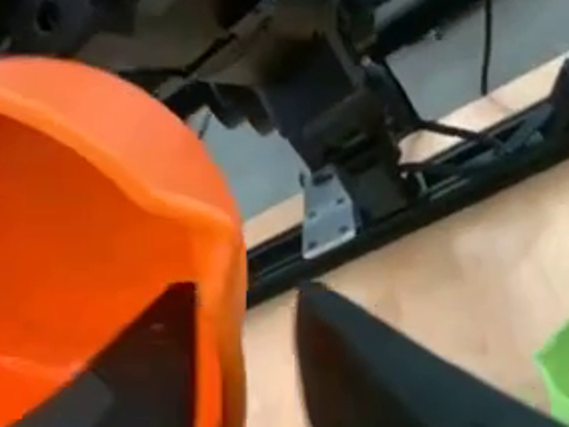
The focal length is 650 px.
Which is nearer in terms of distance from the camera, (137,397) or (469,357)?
(137,397)

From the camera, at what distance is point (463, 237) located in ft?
1.699

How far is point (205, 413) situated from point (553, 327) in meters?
0.351

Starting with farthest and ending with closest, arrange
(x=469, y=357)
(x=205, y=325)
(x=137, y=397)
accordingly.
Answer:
(x=469, y=357)
(x=205, y=325)
(x=137, y=397)

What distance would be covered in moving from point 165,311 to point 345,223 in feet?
1.637

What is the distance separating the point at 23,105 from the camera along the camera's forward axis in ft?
0.253

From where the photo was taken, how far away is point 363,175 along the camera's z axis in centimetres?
54.9

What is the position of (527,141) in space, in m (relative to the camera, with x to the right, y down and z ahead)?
(0.184, -0.056, 0.532)

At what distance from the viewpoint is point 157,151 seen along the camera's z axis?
9.0 centimetres

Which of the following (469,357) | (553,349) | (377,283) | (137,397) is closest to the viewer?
(137,397)

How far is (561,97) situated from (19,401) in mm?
487

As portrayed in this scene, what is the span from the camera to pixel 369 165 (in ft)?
1.786

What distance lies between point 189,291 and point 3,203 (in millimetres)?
51

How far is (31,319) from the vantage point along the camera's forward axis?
131 millimetres

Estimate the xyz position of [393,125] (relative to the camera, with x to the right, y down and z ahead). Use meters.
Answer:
(0.086, -0.072, 0.549)

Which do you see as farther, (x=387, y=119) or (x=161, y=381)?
(x=387, y=119)

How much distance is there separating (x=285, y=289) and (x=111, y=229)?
1.548ft

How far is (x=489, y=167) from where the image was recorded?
54.1 centimetres

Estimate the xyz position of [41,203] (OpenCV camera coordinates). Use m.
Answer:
(-0.050, -0.002, 0.127)

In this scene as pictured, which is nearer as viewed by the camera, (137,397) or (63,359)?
(137,397)

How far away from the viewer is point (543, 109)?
53.1 cm

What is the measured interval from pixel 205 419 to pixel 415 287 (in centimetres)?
42.5

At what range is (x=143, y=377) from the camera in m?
0.070
